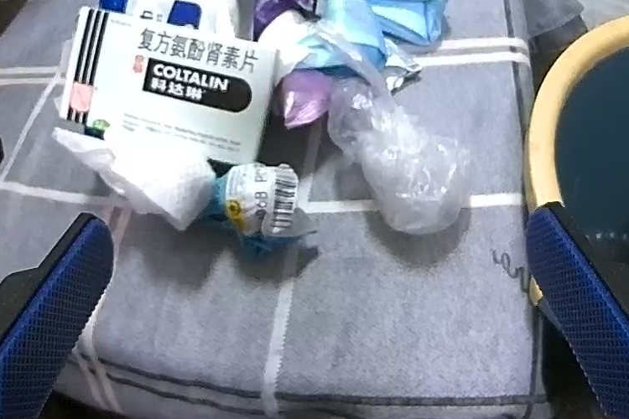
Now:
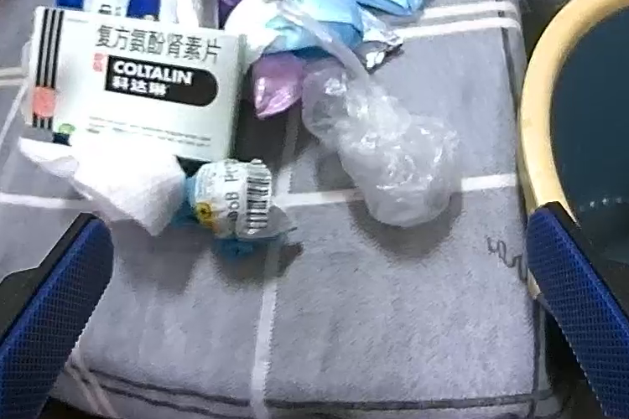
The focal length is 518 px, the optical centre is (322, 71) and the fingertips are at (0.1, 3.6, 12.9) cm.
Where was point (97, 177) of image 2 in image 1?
[132, 170]
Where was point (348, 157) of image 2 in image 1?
[370, 167]
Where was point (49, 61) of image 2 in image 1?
[89, 59]
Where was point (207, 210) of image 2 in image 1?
[236, 207]
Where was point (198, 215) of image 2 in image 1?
[226, 212]
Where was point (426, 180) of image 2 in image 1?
[440, 192]
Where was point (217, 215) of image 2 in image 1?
[246, 212]
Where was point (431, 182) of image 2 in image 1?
[445, 194]
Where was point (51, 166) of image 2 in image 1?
[85, 157]
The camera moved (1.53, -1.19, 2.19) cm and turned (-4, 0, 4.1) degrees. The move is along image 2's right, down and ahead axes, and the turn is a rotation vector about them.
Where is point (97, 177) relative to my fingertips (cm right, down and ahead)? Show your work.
Same point in image 1: (132, 170)
Lens distortion: too large to triangulate
Estimated depth: about 23.2 cm
Right of the camera: about -11.0 cm
Down from the camera: about 5.2 cm
Offset = (right, down, depth) - fingertips = (-11.0, 5.2, 23.2) - (0.1, 3.6, 12.9) = (-11.1, 1.6, 10.3) cm
Between the fingers? no
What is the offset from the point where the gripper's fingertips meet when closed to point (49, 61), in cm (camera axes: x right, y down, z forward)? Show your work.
Same point in image 1: (89, 59)
Lens distortion: too large to triangulate
Estimated depth: about 26.7 cm
Right of the camera: about -15.7 cm
Down from the camera: about -0.5 cm
Offset = (right, down, depth) - fingertips = (-15.7, -0.5, 26.7) - (0.1, 3.6, 12.9) = (-15.8, -4.1, 13.8) cm
Between the fingers? no
